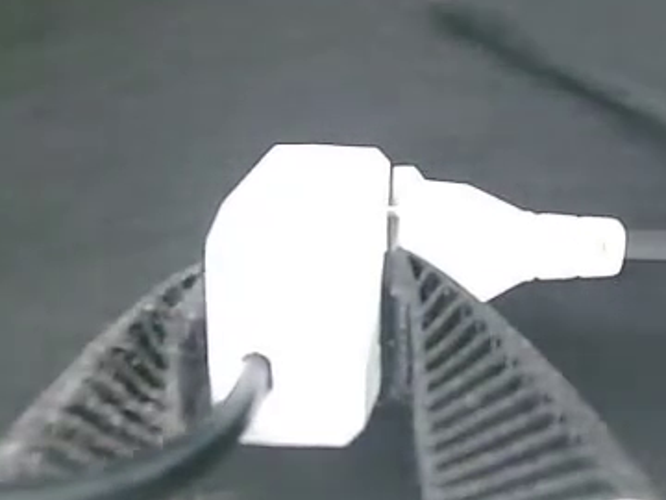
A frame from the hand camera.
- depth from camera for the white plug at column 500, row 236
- 14.1 cm.
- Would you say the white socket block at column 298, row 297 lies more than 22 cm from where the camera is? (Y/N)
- N.
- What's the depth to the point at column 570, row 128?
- 17.2 cm.
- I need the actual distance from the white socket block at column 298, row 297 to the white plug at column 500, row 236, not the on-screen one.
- 4.1 cm.
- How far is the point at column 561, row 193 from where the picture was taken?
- 17.2 cm.
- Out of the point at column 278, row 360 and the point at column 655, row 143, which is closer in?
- The point at column 278, row 360.
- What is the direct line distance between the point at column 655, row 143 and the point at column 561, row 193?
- 2.3 cm.
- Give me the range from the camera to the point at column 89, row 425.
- 9.6 cm.
